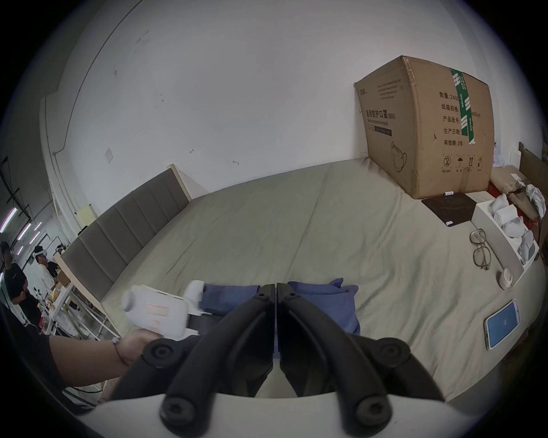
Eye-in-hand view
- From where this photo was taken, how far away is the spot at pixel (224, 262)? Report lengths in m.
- 0.488 meters.
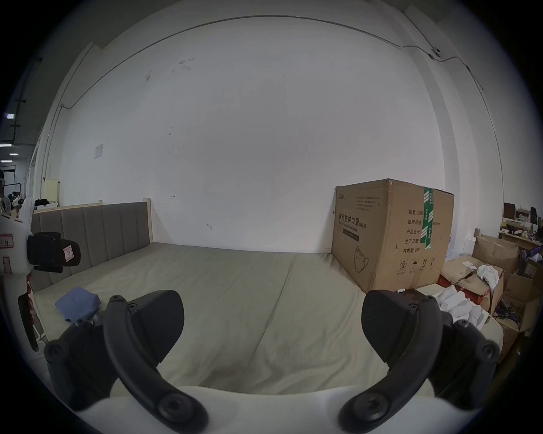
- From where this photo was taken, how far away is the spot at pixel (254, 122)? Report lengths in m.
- 1.063 meters.
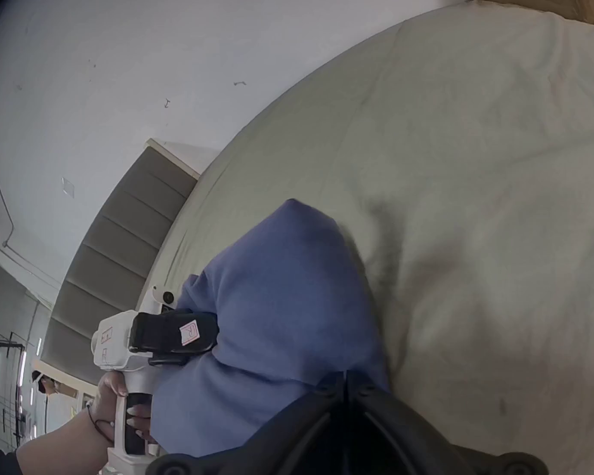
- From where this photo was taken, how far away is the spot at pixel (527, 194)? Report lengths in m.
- 0.078 meters.
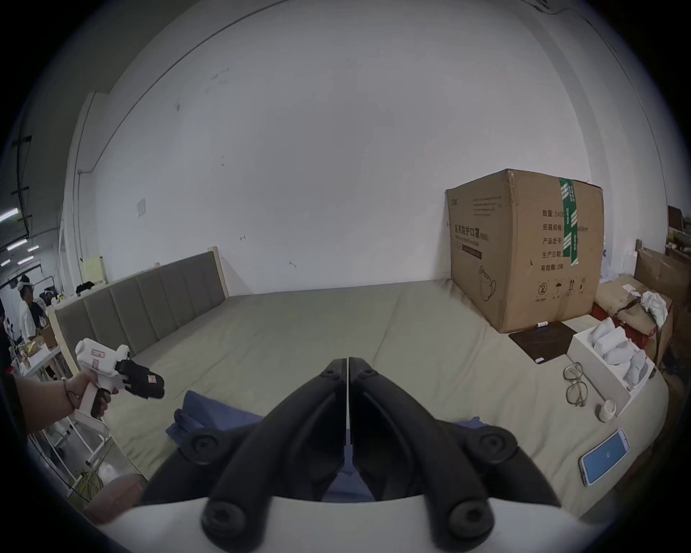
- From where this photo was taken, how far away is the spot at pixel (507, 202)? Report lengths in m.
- 0.429 meters.
